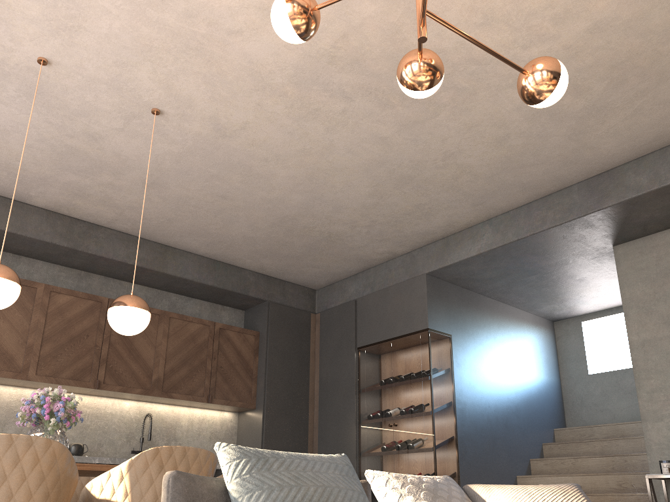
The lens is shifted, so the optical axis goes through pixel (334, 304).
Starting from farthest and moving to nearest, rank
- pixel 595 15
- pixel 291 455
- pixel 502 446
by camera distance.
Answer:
pixel 502 446 > pixel 595 15 > pixel 291 455

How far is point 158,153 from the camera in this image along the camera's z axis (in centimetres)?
429

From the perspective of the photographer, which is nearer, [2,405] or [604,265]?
[2,405]

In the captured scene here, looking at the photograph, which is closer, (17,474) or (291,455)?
(291,455)

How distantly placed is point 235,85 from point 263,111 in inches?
11.5

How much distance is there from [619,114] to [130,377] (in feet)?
14.9

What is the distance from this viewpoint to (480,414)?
18.8ft

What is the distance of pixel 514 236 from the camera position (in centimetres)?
499

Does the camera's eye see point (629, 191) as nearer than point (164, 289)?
Yes

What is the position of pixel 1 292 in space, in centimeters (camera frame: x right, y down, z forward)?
(-164, -6, 285)

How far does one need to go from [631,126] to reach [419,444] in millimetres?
3107

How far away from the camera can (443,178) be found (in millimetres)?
4586

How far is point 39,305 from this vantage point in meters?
5.02

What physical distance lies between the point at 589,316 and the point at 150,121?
5355mm

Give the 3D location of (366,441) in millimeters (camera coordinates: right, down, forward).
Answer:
(314, 1390, 5832)

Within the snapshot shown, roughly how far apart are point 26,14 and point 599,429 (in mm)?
6153

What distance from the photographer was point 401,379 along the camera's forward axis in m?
5.65

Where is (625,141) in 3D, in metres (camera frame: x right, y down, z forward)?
(2.06, -1.16, 4.11)

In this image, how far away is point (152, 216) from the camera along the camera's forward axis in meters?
5.24

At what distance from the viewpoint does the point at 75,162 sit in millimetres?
4417

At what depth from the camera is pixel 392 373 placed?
20.4 ft

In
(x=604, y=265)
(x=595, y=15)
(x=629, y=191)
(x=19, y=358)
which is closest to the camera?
(x=595, y=15)

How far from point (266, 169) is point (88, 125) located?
4.23 feet
